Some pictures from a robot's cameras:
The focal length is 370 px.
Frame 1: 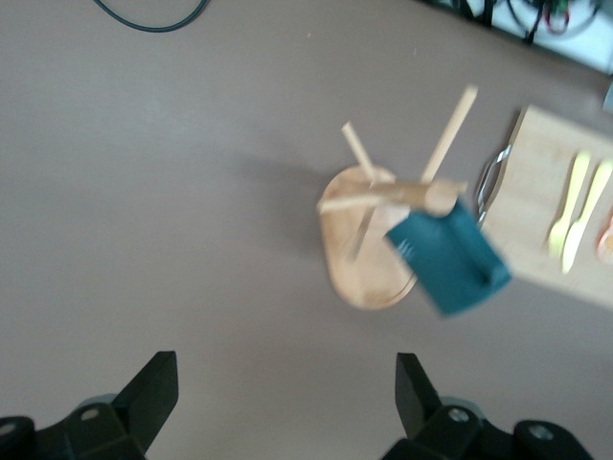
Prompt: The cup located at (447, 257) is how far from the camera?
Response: 31.8cm.

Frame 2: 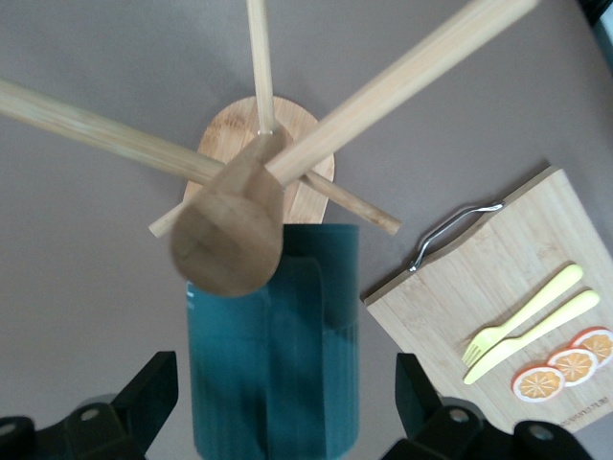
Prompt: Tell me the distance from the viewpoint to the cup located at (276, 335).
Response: 11.8cm.

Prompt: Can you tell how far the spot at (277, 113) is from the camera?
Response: 33.5cm.

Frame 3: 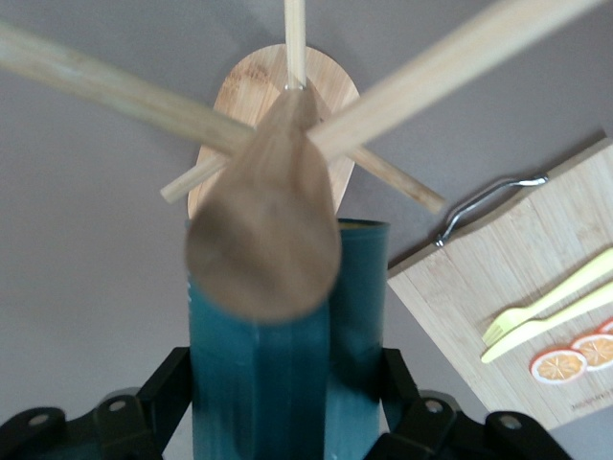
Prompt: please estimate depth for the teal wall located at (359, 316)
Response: 12.4cm.

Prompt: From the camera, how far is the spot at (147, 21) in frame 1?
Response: 50.3cm.

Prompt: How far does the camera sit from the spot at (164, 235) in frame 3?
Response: 37.7cm.

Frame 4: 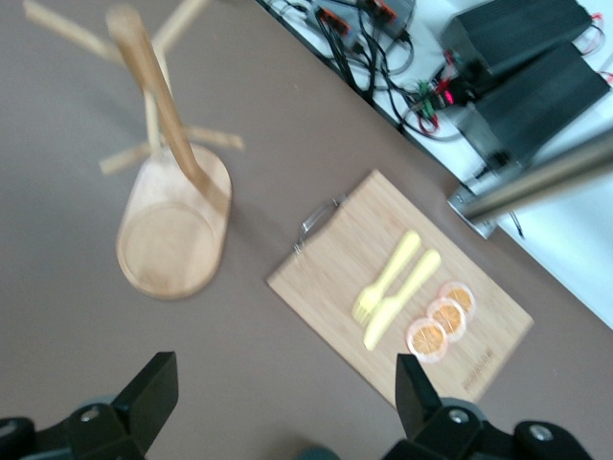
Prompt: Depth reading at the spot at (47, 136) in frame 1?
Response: 51.1cm.

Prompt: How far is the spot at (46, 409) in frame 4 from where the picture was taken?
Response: 45.6cm.

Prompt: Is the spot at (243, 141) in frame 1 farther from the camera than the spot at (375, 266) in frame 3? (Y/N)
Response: Y.

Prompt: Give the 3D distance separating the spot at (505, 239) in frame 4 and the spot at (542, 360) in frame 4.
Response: 19.3cm.

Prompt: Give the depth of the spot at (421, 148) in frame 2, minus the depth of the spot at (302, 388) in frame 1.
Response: -22.9cm.

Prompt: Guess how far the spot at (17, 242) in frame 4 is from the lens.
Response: 48.9cm.

